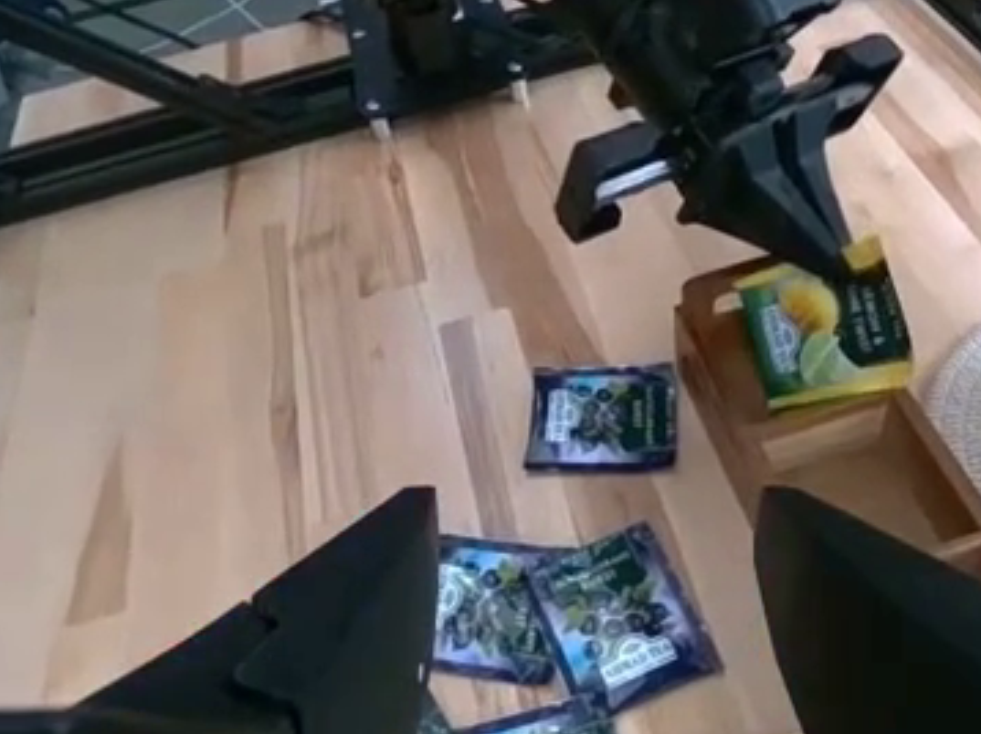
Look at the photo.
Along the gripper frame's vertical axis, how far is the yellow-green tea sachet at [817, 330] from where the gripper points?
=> 6.9 centimetres down
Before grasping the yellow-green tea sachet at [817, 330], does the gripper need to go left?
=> nope
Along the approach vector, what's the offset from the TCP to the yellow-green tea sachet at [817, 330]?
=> 29.3 centimetres
